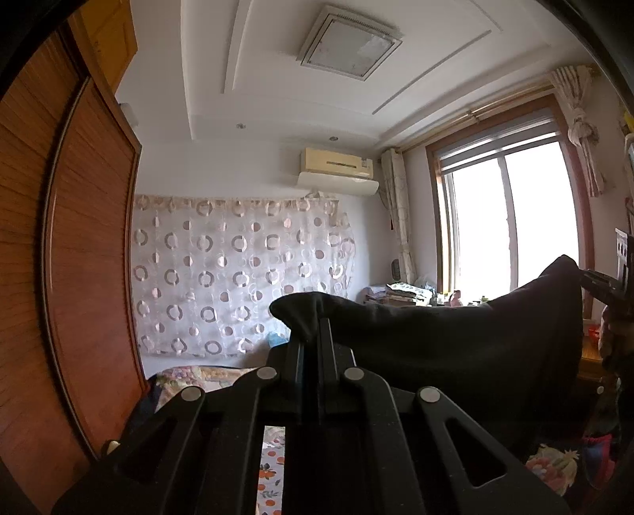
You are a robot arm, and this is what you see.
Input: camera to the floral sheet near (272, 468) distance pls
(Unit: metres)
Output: 0.404 metres
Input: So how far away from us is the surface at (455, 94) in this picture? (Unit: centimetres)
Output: 130.1 centimetres
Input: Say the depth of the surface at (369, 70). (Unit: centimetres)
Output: 112.4 centimetres
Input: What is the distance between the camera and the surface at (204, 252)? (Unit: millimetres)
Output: 1956 millimetres
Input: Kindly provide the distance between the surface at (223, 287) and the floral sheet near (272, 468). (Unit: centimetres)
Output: 176.5 centimetres
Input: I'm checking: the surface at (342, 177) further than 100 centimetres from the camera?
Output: yes
